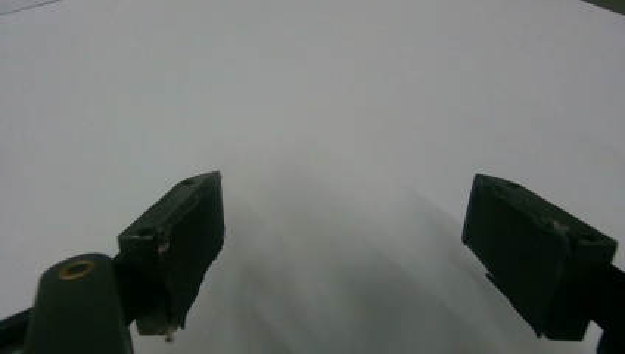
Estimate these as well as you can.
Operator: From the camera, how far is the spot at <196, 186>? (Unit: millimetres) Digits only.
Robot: 83
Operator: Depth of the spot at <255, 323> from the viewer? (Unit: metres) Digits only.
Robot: 0.108
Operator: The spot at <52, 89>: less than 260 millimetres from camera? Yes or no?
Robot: Yes
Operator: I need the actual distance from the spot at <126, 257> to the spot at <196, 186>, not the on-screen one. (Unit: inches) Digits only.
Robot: 1.0
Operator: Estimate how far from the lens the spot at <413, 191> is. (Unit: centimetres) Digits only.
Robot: 14.8
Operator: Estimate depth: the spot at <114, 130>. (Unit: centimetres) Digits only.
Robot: 15.5
